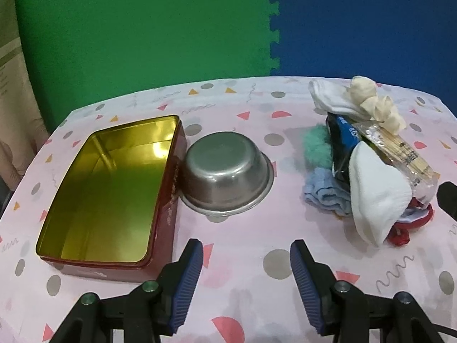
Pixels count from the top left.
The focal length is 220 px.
Side to side, the width of the metal bowl at (226, 175) is about 12.1 cm.
Measured point to point, the metal bowl at (226, 175) and the gold tray at (105, 217) are 17.9 cm apart.
Relative to the camera, the gold tray at (105, 217) sits at a depth of 25.4 cm.
